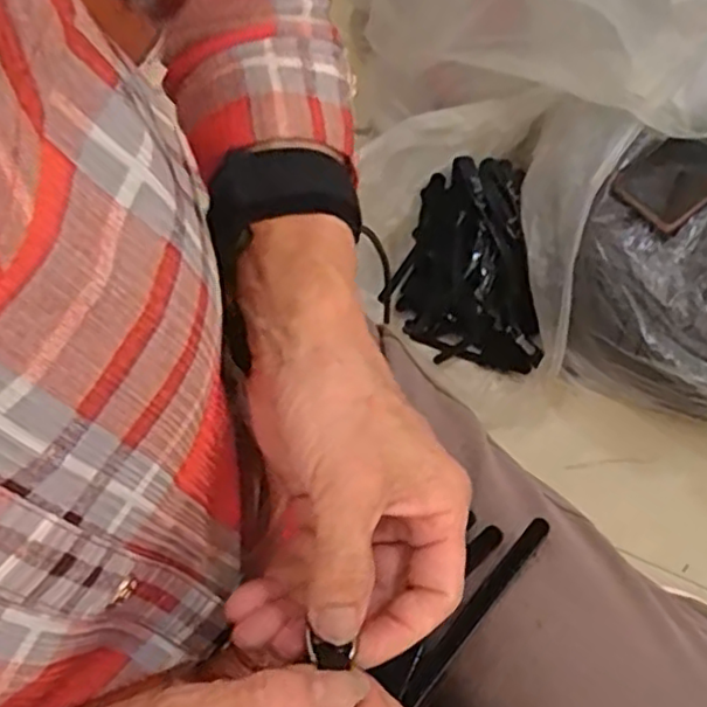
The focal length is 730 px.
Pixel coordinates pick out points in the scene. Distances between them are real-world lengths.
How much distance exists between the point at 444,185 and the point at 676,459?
0.400 m

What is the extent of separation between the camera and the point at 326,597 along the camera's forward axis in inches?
9.29

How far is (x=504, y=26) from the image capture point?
79.4 centimetres

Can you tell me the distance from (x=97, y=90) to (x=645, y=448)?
2.300 ft

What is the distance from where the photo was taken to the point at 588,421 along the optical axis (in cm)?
79.1

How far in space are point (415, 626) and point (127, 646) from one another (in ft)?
0.383

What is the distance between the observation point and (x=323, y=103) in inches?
12.42

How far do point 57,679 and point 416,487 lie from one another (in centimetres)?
14.7

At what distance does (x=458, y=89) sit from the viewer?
83.6 cm

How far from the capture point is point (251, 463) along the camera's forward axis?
321mm

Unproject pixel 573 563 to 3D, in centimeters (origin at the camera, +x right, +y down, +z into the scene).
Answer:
(10.6, 10.2, 33.0)

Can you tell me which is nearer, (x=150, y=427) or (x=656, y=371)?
(x=150, y=427)

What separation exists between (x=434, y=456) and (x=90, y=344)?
11.8 centimetres

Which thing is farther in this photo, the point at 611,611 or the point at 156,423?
the point at 611,611

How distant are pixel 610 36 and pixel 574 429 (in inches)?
15.40

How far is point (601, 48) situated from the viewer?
72.7cm

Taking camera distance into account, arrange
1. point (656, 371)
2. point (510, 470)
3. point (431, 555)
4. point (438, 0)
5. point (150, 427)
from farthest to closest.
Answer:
point (438, 0) → point (656, 371) → point (510, 470) → point (431, 555) → point (150, 427)

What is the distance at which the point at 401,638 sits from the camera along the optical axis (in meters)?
0.252

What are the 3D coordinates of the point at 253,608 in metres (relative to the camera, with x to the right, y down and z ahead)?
(-0.035, 0.093, 0.264)

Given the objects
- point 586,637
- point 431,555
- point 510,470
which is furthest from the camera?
point 510,470

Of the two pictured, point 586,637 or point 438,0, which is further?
point 438,0

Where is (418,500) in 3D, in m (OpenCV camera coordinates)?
(0.024, 0.054, 0.259)

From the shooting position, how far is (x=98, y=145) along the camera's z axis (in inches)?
8.15
